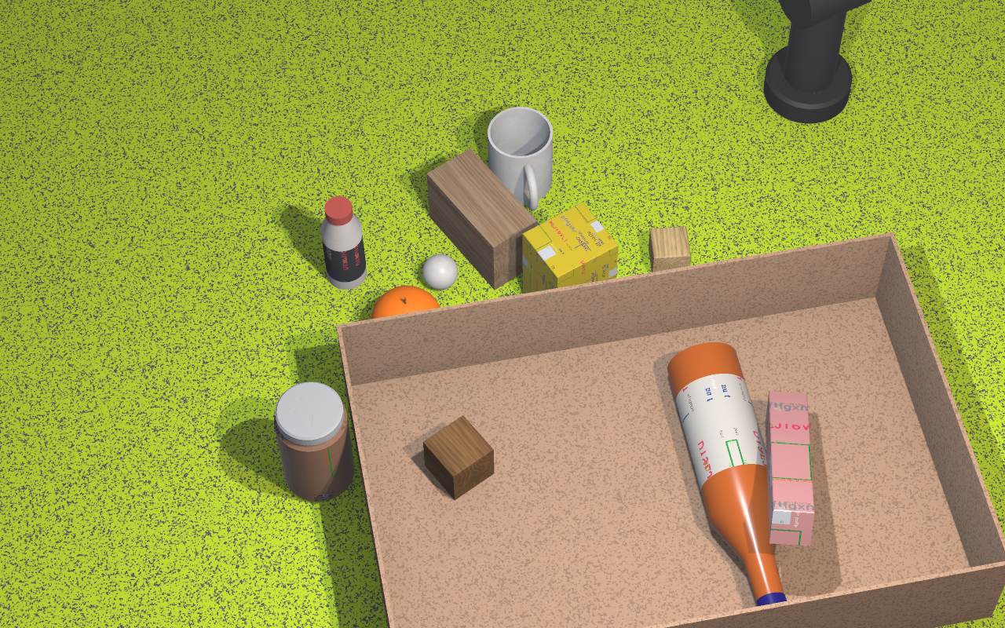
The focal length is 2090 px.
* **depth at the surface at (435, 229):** 2.38 m.
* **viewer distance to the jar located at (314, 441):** 2.08 m.
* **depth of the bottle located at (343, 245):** 2.26 m.
